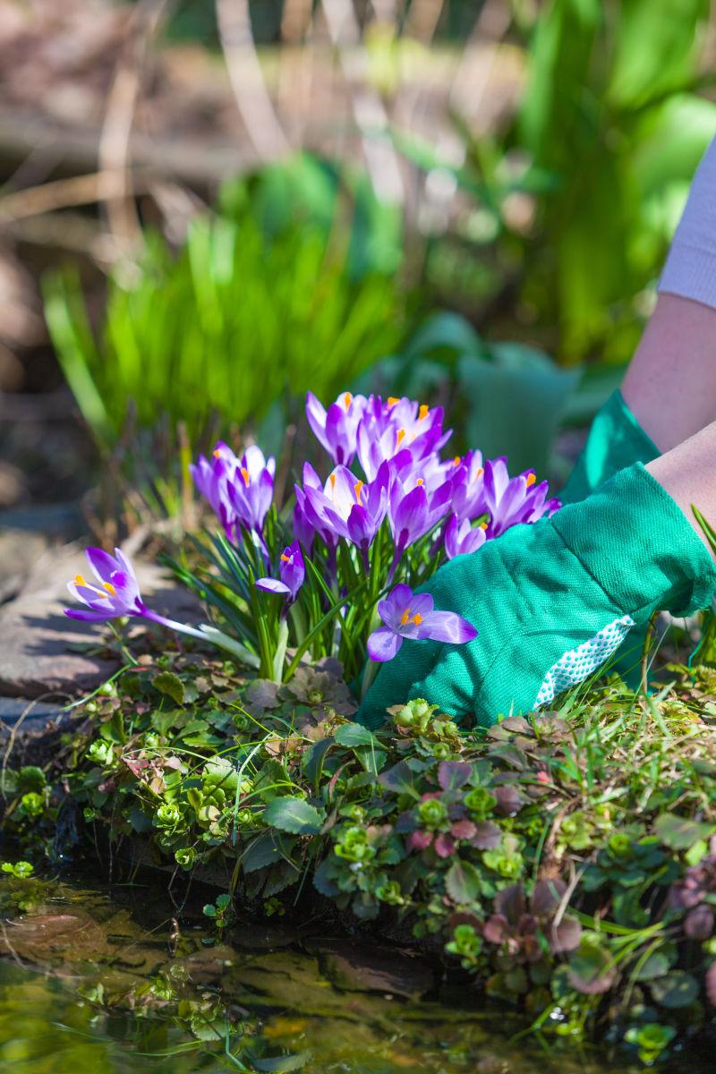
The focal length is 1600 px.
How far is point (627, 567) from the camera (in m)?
0.61
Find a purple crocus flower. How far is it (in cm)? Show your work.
Pixel: (114, 592)
Endpoints: (75, 575), (204, 638)
Span in pixels = √((204 - 75)² + (638 - 575)²) = 144 px
Real span ≈ 5.8 cm
Distance from the camera = focal length · real span / span in pixels = 1600 · 5.8 / 144 = 64.4 cm
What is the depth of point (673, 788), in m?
0.58
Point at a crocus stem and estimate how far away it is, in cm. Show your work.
Pixel: (208, 637)
Endpoints: (145, 611), (258, 659)
Span in pixels = √((258 - 145)² + (659 - 611)²) = 123 px
Real span ≈ 5.2 cm
Distance from the camera = focal length · real span / span in pixels = 1600 · 5.2 / 123 = 67.6 cm
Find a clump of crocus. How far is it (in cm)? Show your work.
Pixel: (335, 542)
Endpoints: (77, 616), (532, 473)
Span in pixels = √((532 - 77)² + (616 - 473)²) = 477 px
Real span ≈ 19.7 cm
Distance from the camera = focal length · real span / span in pixels = 1600 · 19.7 / 477 = 66.1 cm
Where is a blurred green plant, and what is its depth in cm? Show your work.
Pixel: (235, 308)
Endpoints: (71, 386), (396, 243)
Span in pixels = √((396 - 71)² + (386 - 243)²) = 355 px
Real span ≈ 23.7 cm
Distance from the camera = focal length · real span / span in pixels = 1600 · 23.7 / 355 = 106.8 cm
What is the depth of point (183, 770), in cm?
64.2
